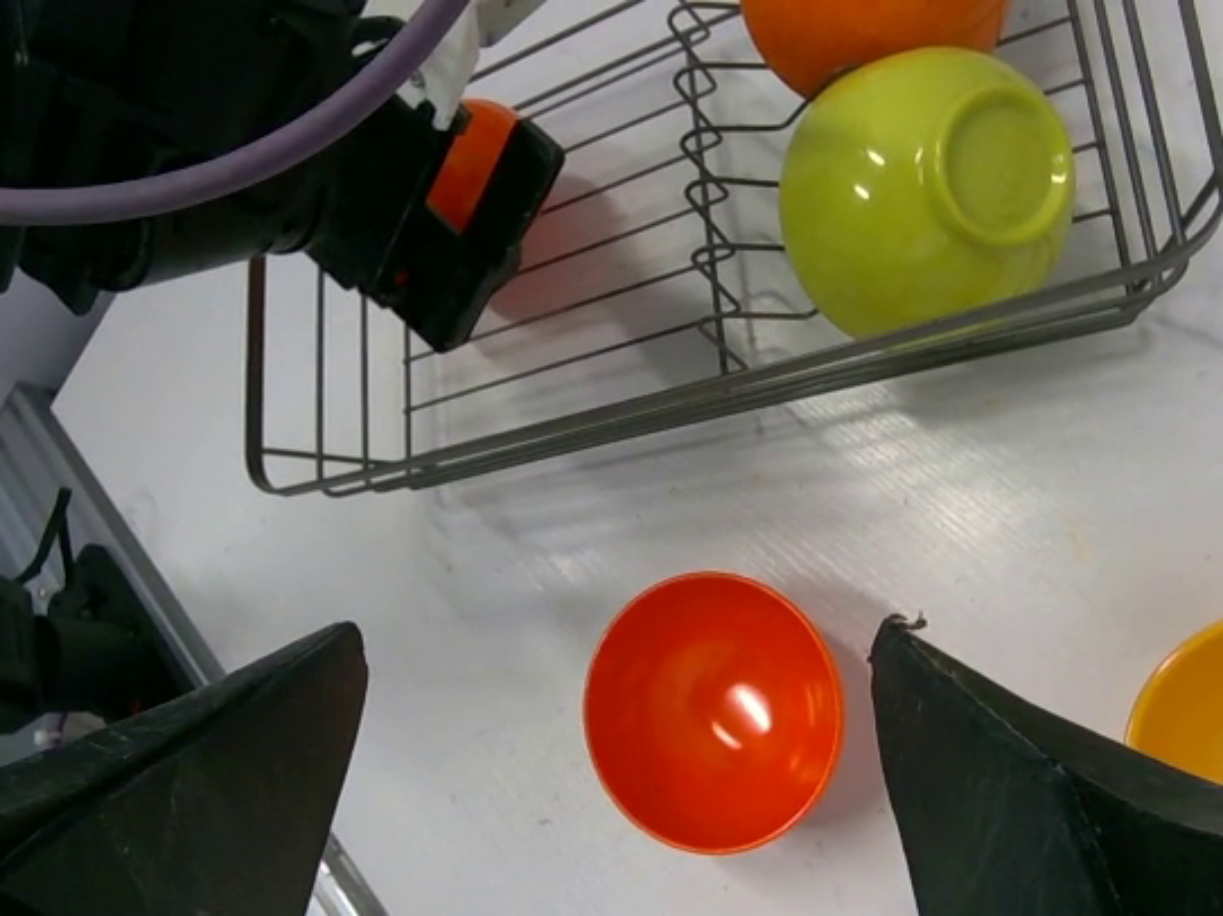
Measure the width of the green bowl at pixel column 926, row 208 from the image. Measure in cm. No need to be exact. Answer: About 10 centimetres
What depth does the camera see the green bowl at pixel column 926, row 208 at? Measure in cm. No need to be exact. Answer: About 29 centimetres
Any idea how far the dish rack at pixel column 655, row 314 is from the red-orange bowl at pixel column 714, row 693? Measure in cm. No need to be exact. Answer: About 20 centimetres
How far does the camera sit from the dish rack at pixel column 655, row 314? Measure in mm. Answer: About 458 millimetres
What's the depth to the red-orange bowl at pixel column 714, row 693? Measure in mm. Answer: About 395 millimetres
